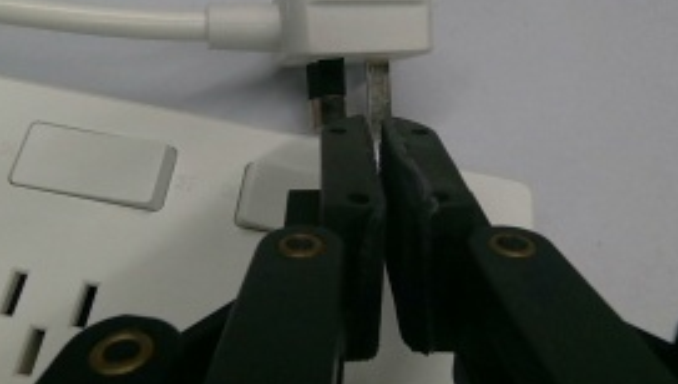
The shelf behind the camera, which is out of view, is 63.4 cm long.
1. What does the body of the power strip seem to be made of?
It seems to be made of plastic.
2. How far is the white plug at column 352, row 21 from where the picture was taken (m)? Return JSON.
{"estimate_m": 0.117}
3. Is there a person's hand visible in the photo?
No, there is no hand in view.
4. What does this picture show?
A black two-fingered gripper is near the metal prongs of a white plug, above a white power strip with switches and slots on a pale surface.
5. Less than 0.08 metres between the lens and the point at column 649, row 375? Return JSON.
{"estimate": true}
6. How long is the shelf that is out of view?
63.4 cm
